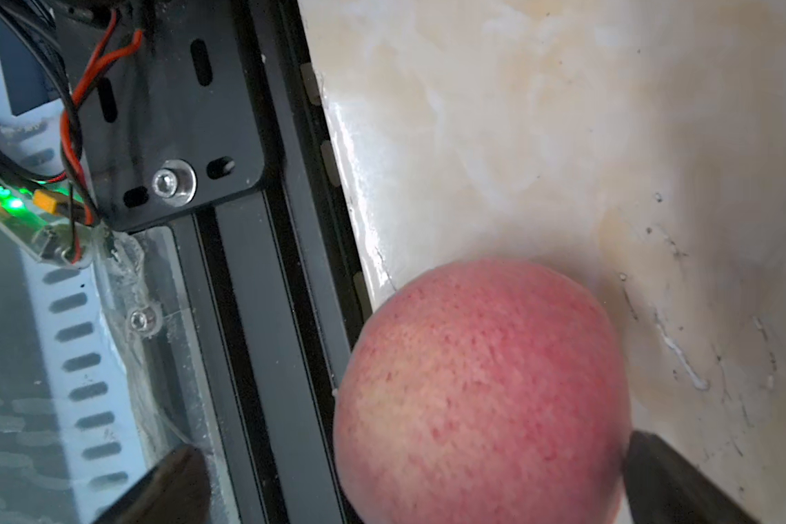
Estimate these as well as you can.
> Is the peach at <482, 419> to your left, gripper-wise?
no
